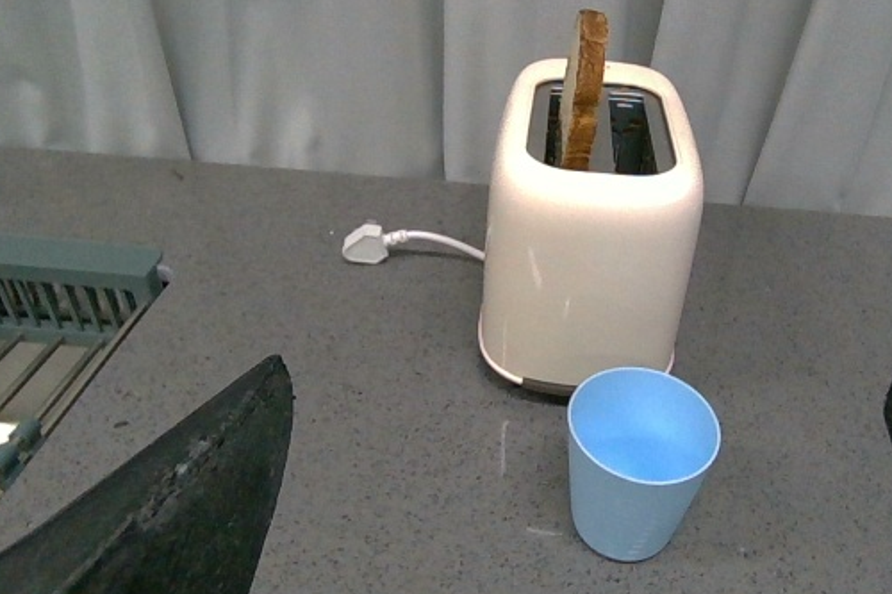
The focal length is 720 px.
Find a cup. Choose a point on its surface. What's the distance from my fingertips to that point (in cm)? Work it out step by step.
Where the fingertips would meet: pixel (590, 382), depth ~ 10.2 cm
Cup: pixel (644, 430), depth ~ 41.1 cm
Forward = object depth - fingertip depth = 41.1 - 10.2 = 30.9 cm
Right of the fingertips ~ 6.3 cm
Down from the fingertips ~ 8.4 cm
Total distance = sqrt(forward**2 + right**2 + down**2) = sqrt(30.9**2 + 6.3**2 + 8.4**2) = 32.6 cm
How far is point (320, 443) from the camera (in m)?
0.443
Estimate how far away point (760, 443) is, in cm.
46.4
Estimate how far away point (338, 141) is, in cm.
72.9
